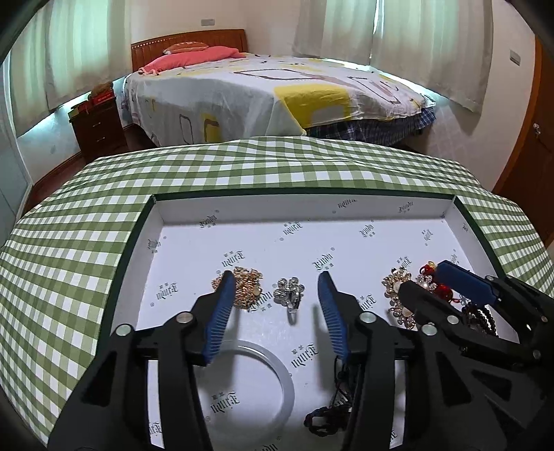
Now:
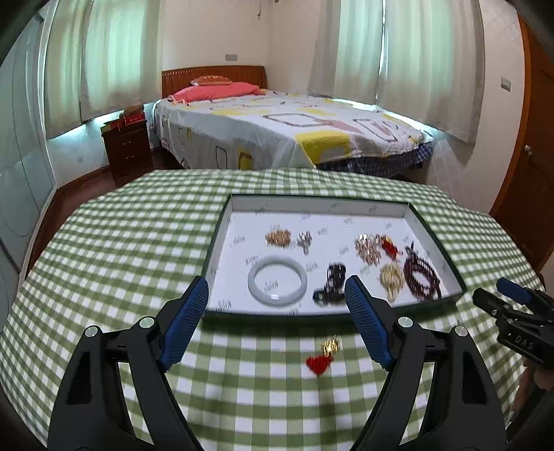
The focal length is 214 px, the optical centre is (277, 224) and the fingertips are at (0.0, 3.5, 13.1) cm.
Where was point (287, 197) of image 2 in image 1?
[259, 192]
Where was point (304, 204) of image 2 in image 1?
[289, 206]
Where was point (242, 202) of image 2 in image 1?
[177, 208]
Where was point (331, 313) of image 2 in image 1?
out of view
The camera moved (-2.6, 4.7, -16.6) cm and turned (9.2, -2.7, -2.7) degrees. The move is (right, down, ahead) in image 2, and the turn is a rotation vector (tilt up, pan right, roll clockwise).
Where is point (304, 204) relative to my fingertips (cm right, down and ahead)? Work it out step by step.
Match in image 1: (289, 206)
Lens distortion: small
Corrected for the turn = (289, 206) rotated by (-9.2, 2.7, 2.7) degrees = (299, 241)
Shift in y = 241 - 204 = 37 px
Pixels from centre = 241 - 224 = 17 px
Depth = (focal length * move down - pixels from centre * move ahead) / shift = (214 * 4.7 - 17 * (-16.6)) / 37 = (1005.8 - (-282.2)) / 37 = 1288 / 37 = 34.8 cm
Right of the camera = (x - centre x) * depth / focal length = (304 - 277) * 34.8 / 214 = 4.4 cm
Down from the camera = (y - centre y) * depth / focal length = (204 - 224) * 34.8 / 214 = -3.3 cm
Offset = (right, down, depth) - fingertips = (4.4, -3.3, 34.8) - (0.0, 3.5, 13.1) = (4.4, -6.8, 21.7) cm
Between the fingers? no
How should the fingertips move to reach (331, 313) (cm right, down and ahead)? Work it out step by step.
Match in image 1: out of view, so can't triangulate
Estimated depth ≈ 17.8 cm
Right of the camera ≈ 4.9 cm
Down from the camera ≈ 8.1 cm
Offset = (right, down, depth) - fingertips = (4.9, 8.1, 17.8) - (0.0, 3.5, 13.1) = (4.9, 4.6, 4.7) cm
Between the fingers? no
